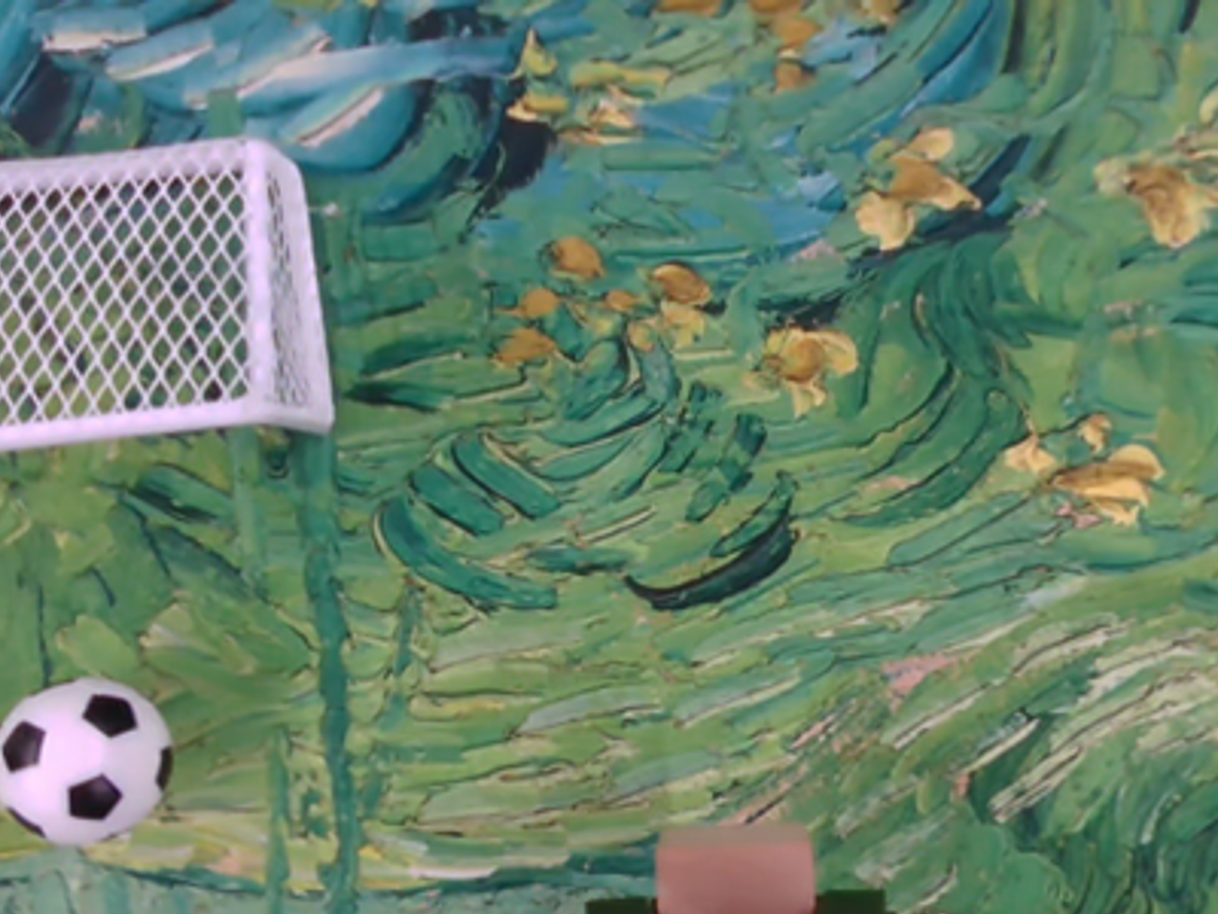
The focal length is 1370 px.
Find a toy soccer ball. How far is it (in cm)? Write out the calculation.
Location: (80, 757)
Edge pixels: (57, 686), (107, 837)
Apparent span = √((107 - 57)² + (837 - 686)²) = 159 px
True span ≈ 3.3 cm
Distance from the camera = focal length × true span / apparent span = 1370 × 3.3 / 159 = 28.4 cm
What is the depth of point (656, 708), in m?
0.325
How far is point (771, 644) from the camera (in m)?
0.327
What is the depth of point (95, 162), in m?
0.309
